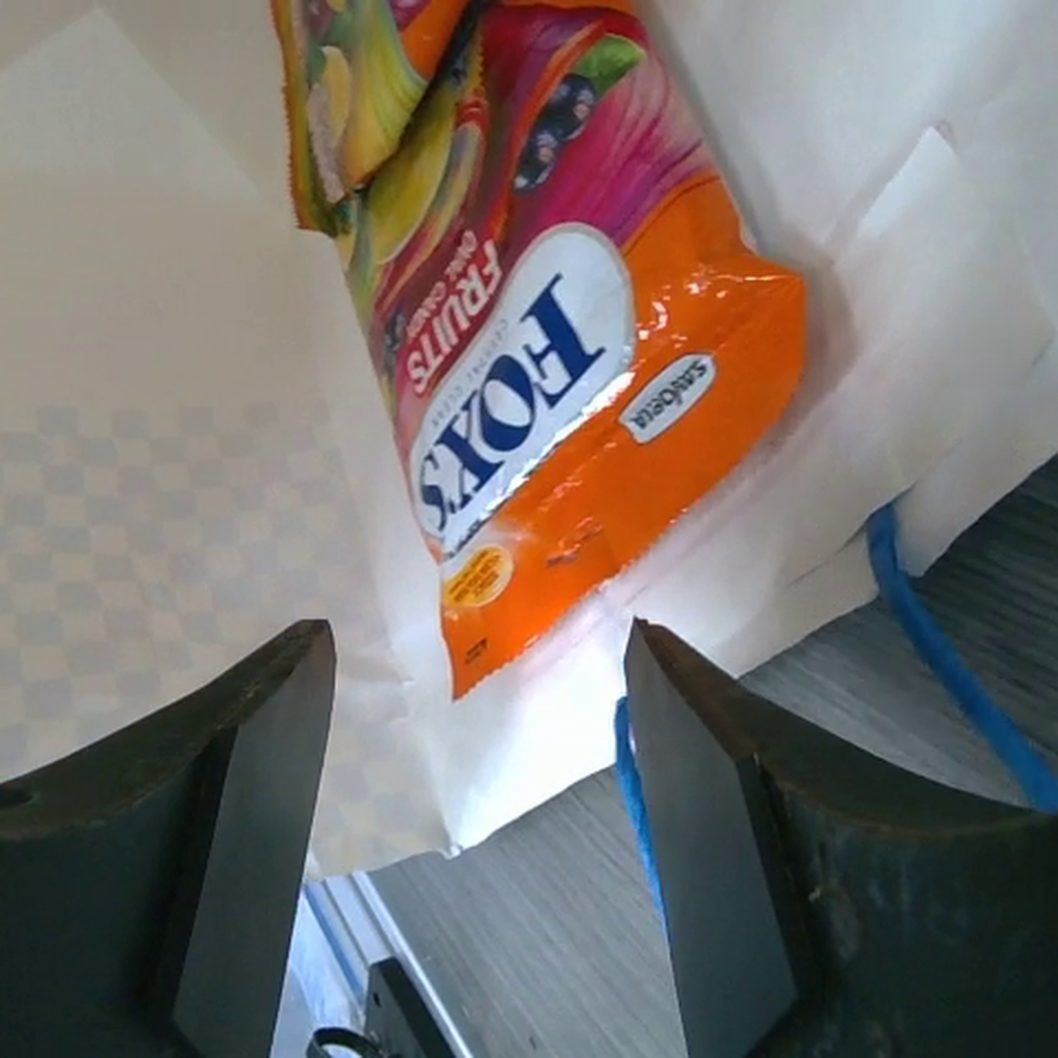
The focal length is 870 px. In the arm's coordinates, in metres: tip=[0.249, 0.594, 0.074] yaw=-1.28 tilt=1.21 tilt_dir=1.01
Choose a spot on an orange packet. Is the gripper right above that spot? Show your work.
Orange packet: at (583, 342)
Going straight down, the gripper lands at: (695, 616)
Error right in the picture ≈ -0.005 m
Error up in the picture ≈ 0.053 m
Picture right, in the arm's axes = (cos(yaw), sin(yaw)) = (cos(-1.28), sin(-1.28)) = (0.287, -0.958)
Picture up, in the arm's axes = (-sin(yaw), cos(yaw)) = (0.958, 0.287)
Move = error right × picture right + error up × picture up = -0.005 × (0.287, -0.958) + 0.053 × (0.958, 0.287) = (0.049, 0.020) m
New position = tip + move = (0.249, 0.594) + (0.049, 0.020) = (0.298, 0.614) m
Distance to move = √(0.049² + 0.020²) = 0.053 m
Lined up (within 0.02 m)? 0.053 ≥ 0.02, so no
